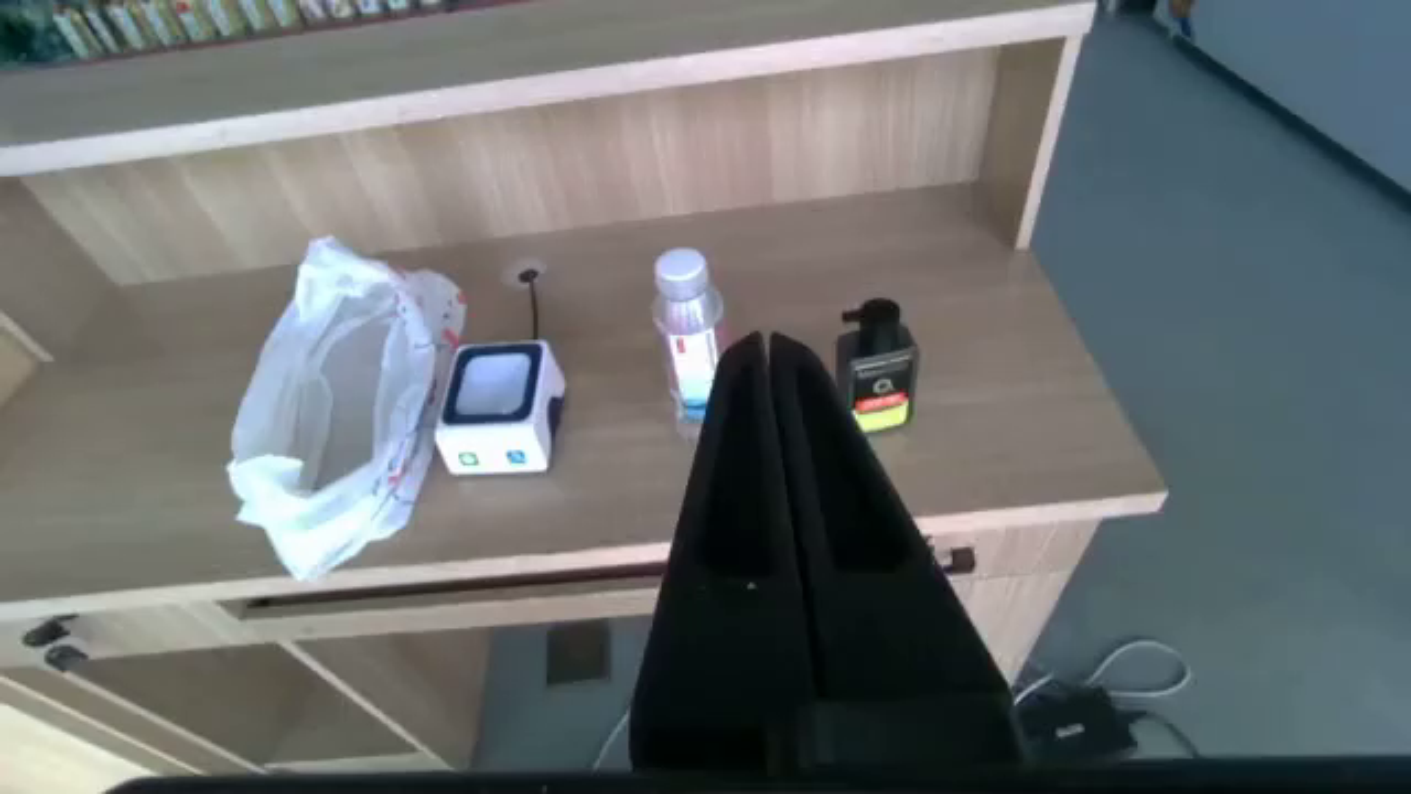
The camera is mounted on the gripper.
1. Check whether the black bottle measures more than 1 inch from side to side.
Yes
